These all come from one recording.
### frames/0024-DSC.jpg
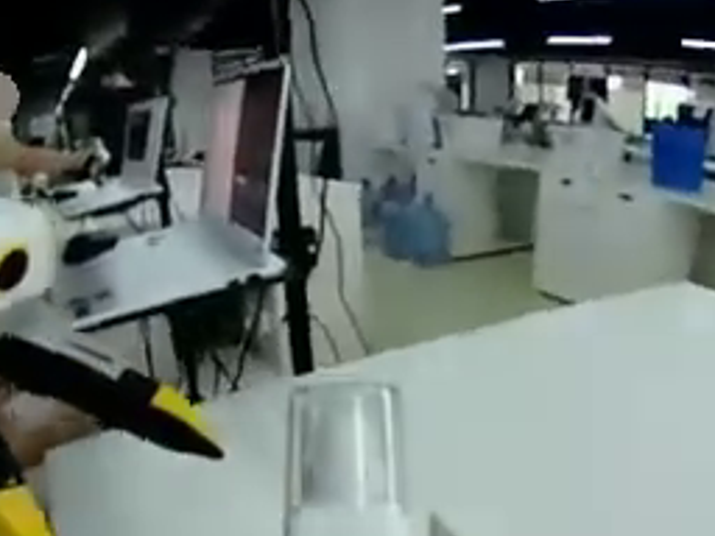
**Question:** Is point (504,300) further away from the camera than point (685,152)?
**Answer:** yes

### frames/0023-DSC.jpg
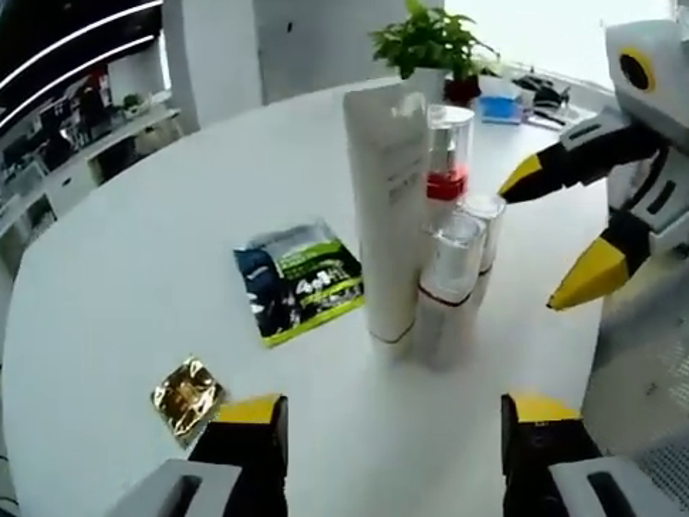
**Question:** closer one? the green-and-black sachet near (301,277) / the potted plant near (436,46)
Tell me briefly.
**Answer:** The green-and-black sachet.

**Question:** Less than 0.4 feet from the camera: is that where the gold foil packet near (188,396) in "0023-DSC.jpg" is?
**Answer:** no

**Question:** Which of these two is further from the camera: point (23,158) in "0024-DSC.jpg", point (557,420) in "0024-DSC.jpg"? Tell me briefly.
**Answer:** Point (23,158) in "0024-DSC.jpg" is deeper.

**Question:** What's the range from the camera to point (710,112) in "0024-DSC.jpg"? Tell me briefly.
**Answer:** Around 15.3 feet.

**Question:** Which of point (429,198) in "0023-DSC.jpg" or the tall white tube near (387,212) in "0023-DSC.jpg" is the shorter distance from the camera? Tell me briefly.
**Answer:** The tall white tube near (387,212) in "0023-DSC.jpg" is closest.

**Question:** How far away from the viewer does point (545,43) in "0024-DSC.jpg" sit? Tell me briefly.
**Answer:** Somewhere near 17.7 feet.

